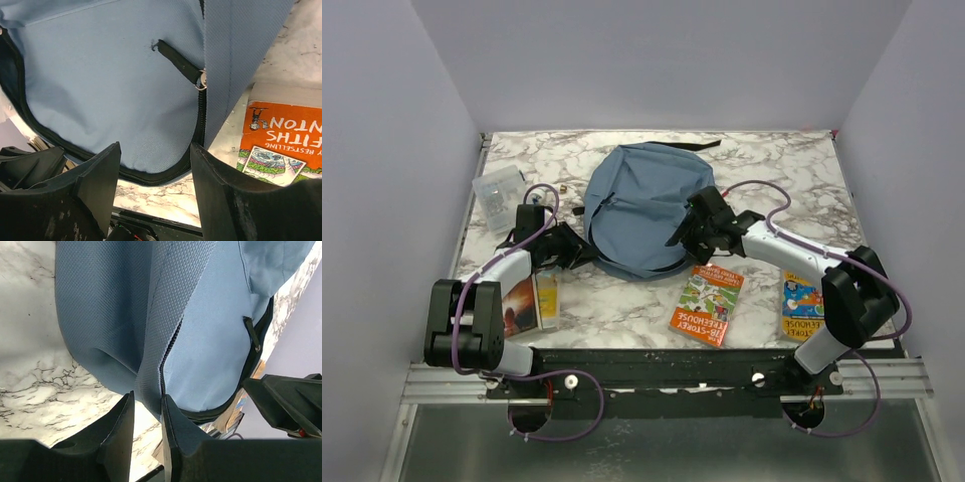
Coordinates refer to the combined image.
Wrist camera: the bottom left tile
Estimate how far from the lens the soft dusty-blue fabric student bag at x=206, y=310 is. (in m) 0.247 meters
Pick the nearer of pixel x=25, y=247 and pixel x=7, y=405. Pixel x=25, y=247
Let me check the distance from pixel x=23, y=348 to the soft dusty-blue fabric student bag at x=206, y=310. (in m) 0.172 meters
Which would the camera see as farther away: pixel x=85, y=359 or pixel x=204, y=350? Pixel x=204, y=350
how far away is pixel x=60, y=250 from the camera in this shot
(in m) 0.125 meters
Distance between pixel x=25, y=247 and pixel x=7, y=405 please
(in m) 0.091 meters
